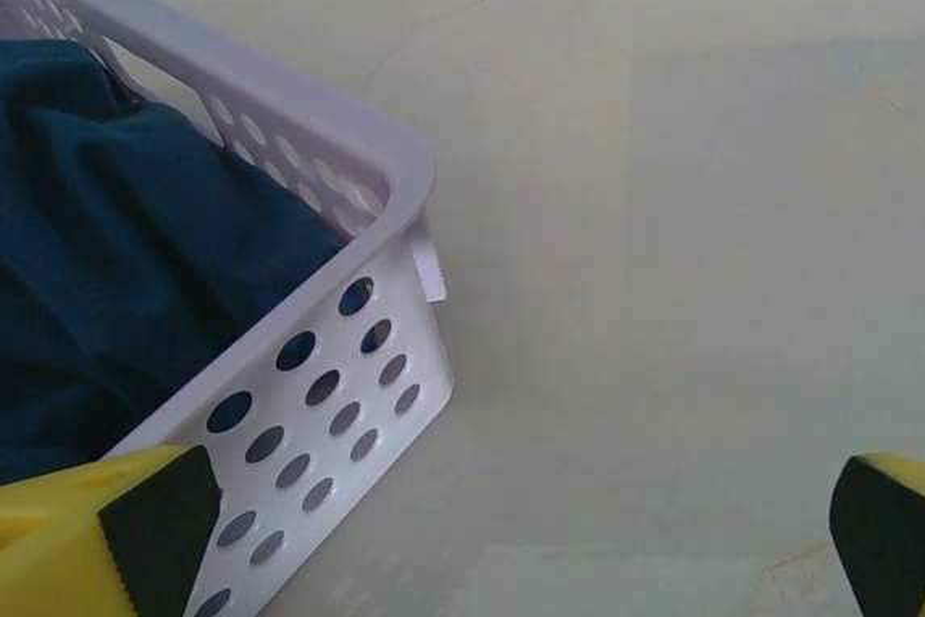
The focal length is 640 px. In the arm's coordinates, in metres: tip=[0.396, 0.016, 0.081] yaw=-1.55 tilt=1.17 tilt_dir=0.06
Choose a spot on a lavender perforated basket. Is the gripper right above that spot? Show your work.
Lavender perforated basket: at (242, 70)
Spot straight below the gripper: (552, 588)
Error right in the image ≈ -0.063 m
Error up in the image ≈ 0.091 m
Image right, in the arm's axes = (cos(yaw), sin(yaw)) = (cos(-1.55), sin(-1.55)) = (0.021, -1.000)
Image up, in the arm's axes = (-sin(yaw), cos(yaw)) = (1.000, 0.021)
Move = error right · image right + error up · image up = -0.063 · (0.021, -1.000) + 0.091 · (1.000, 0.021) = (0.090, 0.065) m
Target = tip + move = (0.396, 0.016) + (0.090, 0.065) = (0.486, 0.081) m
Length of the move = √(0.090² + 0.065²) = 0.111 m
Lined up (within 0.02 m)? 0.111 ≥ 0.02, so no
